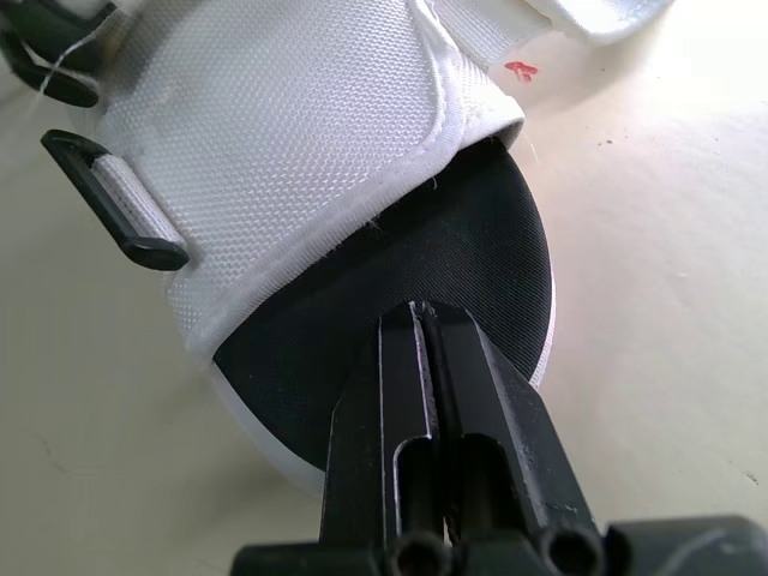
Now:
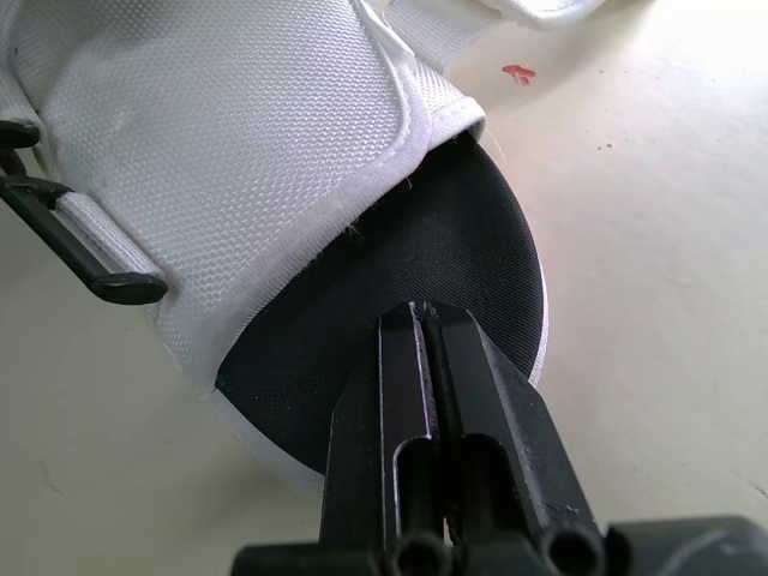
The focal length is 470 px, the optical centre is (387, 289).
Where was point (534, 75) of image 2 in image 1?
[536, 72]
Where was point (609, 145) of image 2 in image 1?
[609, 141]
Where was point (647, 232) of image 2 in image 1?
[649, 226]
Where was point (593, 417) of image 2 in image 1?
[595, 408]
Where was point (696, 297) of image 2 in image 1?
[698, 291]
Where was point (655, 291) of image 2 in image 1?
[657, 284]
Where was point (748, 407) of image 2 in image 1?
[748, 400]
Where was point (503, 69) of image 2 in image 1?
[506, 66]
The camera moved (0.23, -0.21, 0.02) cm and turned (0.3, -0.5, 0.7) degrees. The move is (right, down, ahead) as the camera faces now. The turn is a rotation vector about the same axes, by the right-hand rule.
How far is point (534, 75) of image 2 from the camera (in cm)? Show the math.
Same point in image 1: (536, 72)
Lens distortion: small
Without the rotation = (536, 72) rotated by (-0.3, 0.5, -0.7) degrees = (538, 73)
Disparity in x = 538 - 534 = 4 px, too small to triangulate
Estimated depth: about 16.7 cm
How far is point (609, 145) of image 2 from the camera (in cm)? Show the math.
Same point in image 1: (609, 141)
Lens distortion: small
Without the rotation = (609, 141) rotated by (-0.3, 0.5, -0.7) degrees = (612, 140)
Disparity in y = 140 - 145 = -5 px, too small to triangulate
Estimated depth: about 15.2 cm
